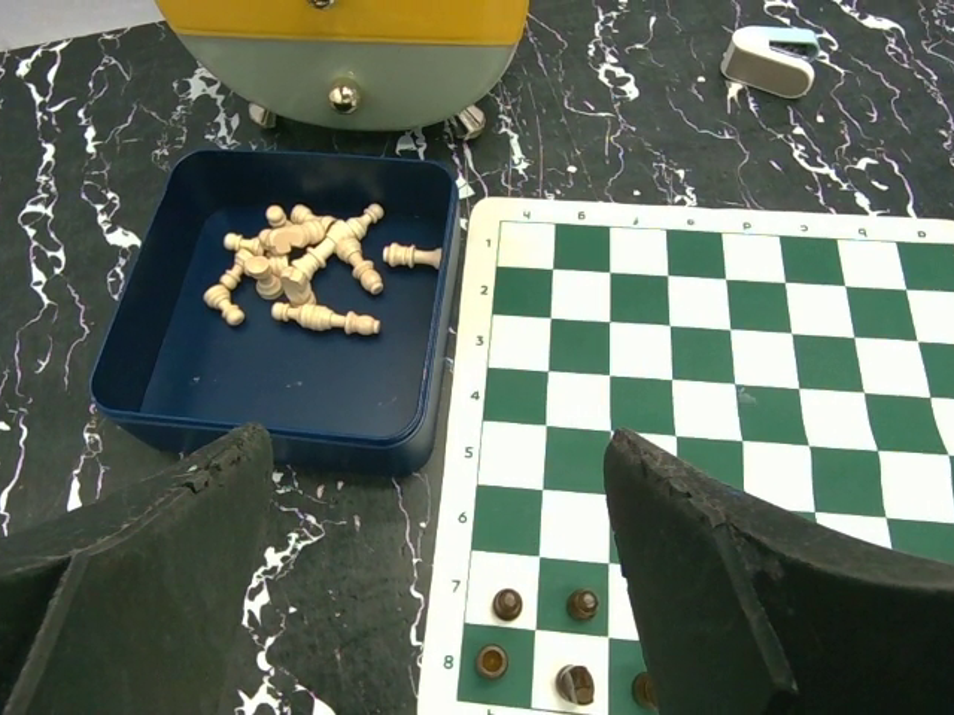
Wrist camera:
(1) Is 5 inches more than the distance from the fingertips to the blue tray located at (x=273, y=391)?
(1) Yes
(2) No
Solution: (2) No
